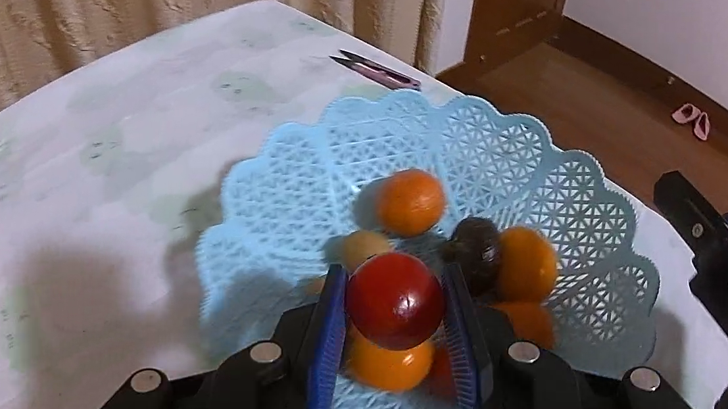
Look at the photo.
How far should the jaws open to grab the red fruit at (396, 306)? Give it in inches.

About 1.1 in

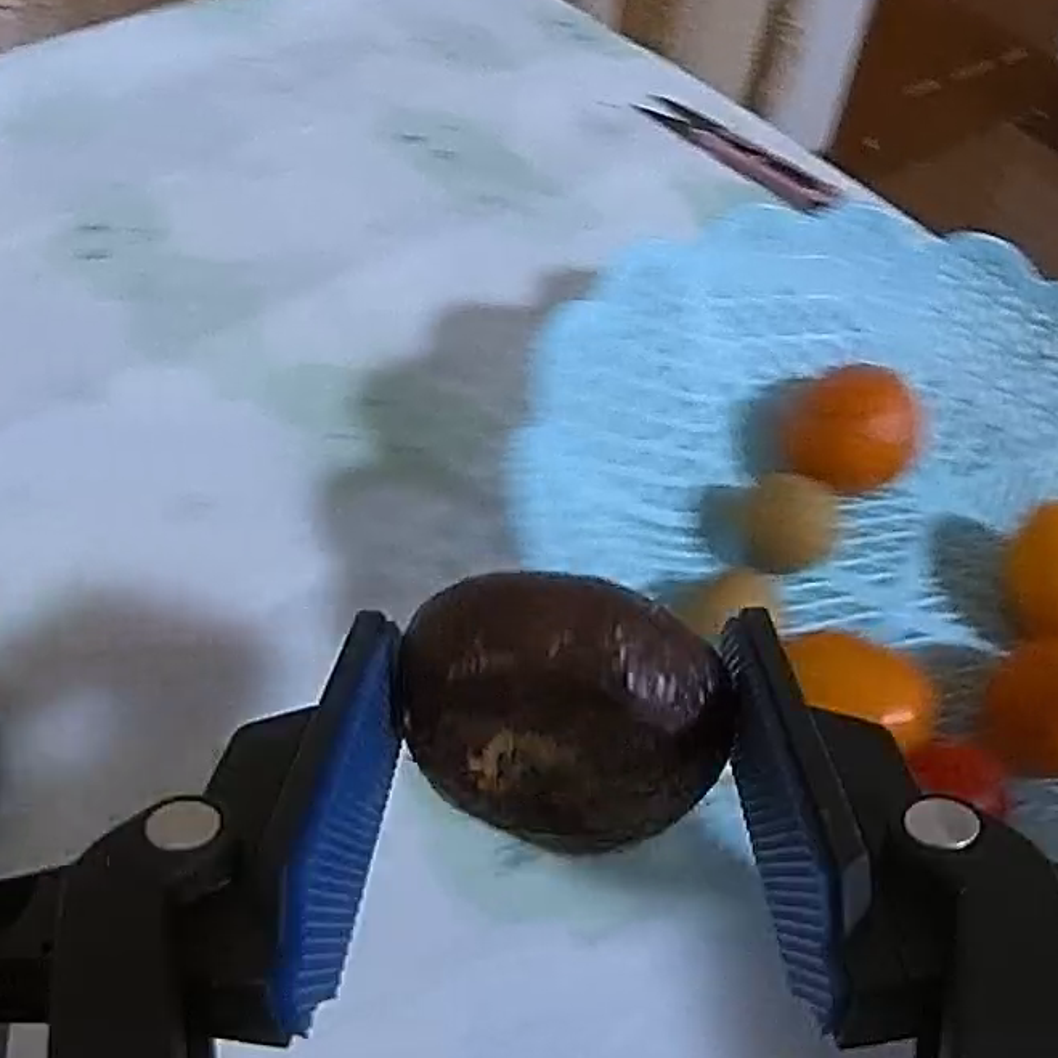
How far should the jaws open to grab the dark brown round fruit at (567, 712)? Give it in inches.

About 1.5 in

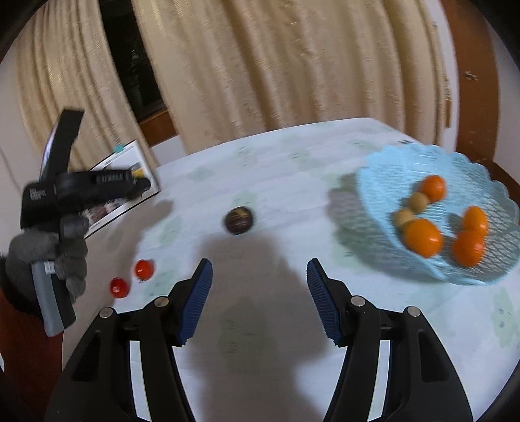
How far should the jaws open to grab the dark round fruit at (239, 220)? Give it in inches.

About 1.4 in

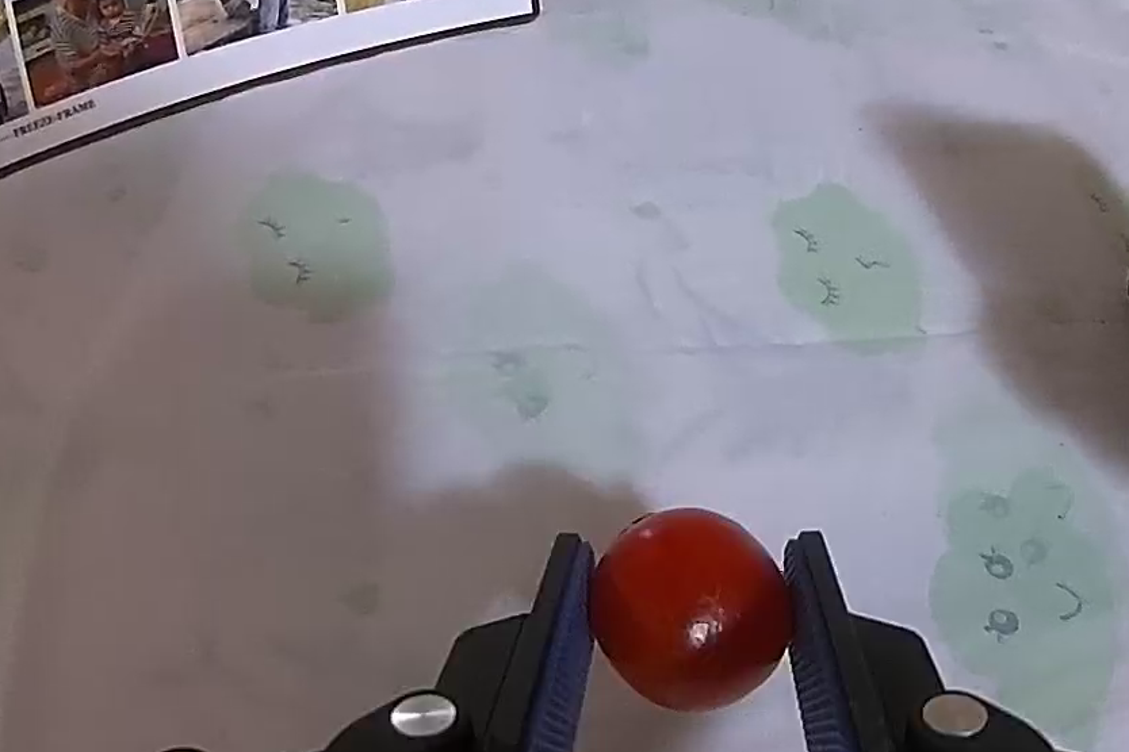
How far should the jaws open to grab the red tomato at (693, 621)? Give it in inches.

About 1.1 in

